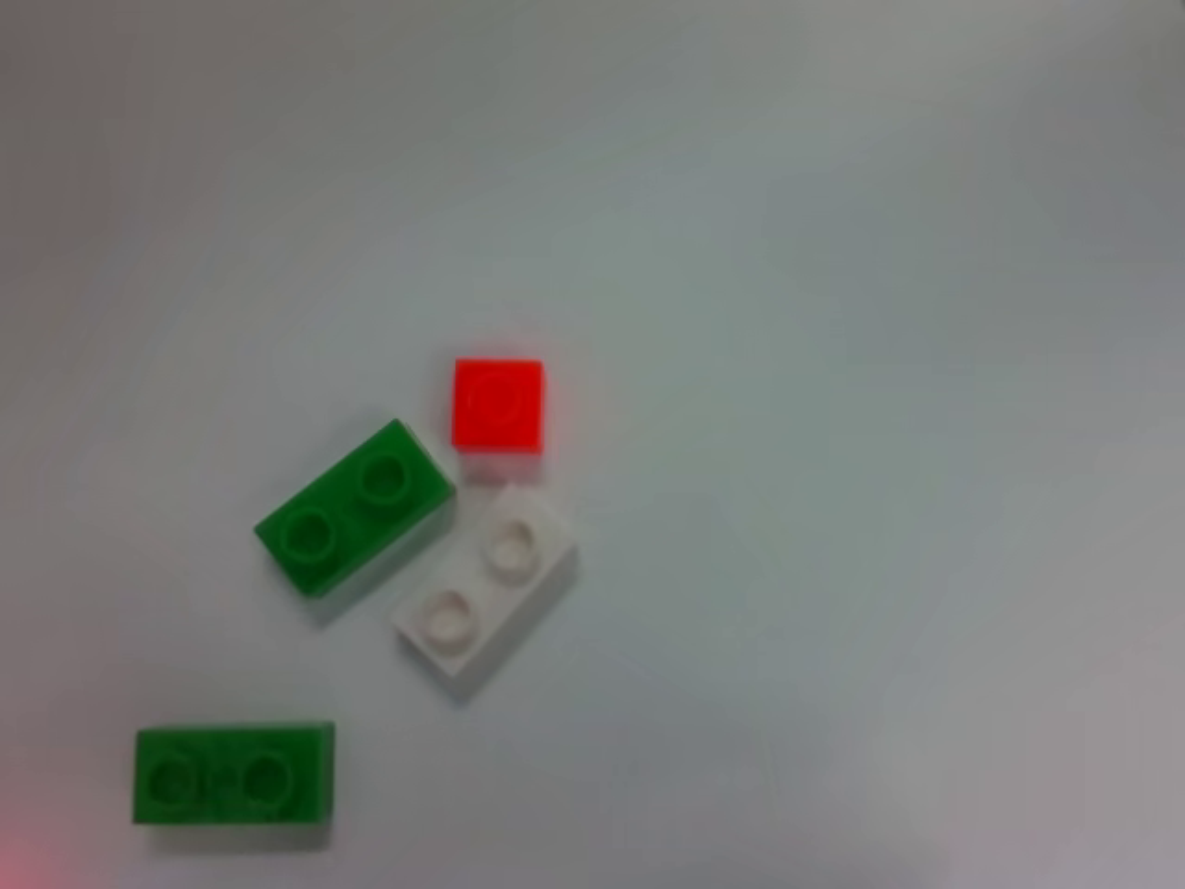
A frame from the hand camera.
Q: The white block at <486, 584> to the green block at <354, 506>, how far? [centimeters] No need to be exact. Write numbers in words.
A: Three centimetres
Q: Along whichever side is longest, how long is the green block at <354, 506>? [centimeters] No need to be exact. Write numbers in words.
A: Three centimetres
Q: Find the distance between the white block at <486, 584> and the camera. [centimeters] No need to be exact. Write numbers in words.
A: Nineteen centimetres
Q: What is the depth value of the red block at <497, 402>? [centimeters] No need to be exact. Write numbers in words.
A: Twenty centimetres
